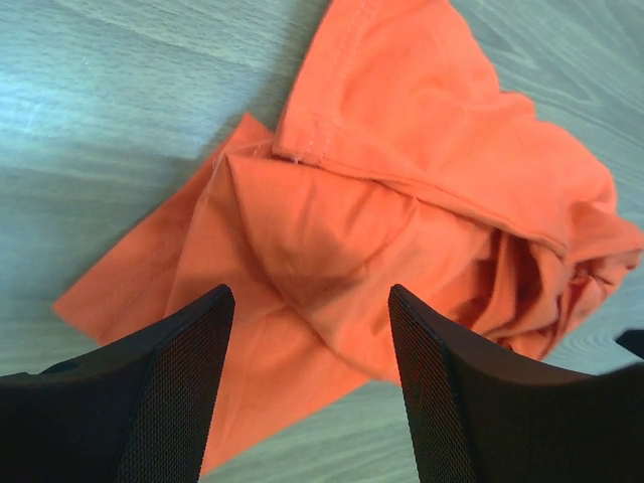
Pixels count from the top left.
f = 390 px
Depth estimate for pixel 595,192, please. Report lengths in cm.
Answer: 26.8 cm
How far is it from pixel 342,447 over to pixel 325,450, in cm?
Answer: 1.3 cm
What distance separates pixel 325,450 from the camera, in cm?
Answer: 23.6 cm
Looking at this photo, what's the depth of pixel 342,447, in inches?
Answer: 9.6 in
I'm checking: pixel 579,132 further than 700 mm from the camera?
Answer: no
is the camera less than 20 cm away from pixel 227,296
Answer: yes
